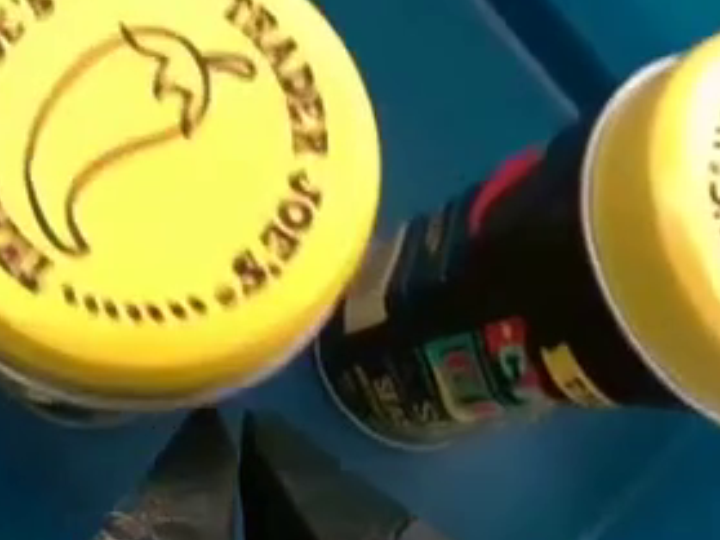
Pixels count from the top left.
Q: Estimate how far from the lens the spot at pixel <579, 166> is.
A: approximately 11.2 centimeters
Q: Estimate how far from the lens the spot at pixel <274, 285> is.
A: approximately 8.0 centimeters
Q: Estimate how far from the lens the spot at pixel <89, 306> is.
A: approximately 7.4 centimeters
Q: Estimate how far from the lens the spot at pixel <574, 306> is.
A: approximately 11.3 centimeters
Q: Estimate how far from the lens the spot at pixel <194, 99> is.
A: approximately 8.2 centimeters
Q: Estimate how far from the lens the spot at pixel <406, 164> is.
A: approximately 21.8 centimeters
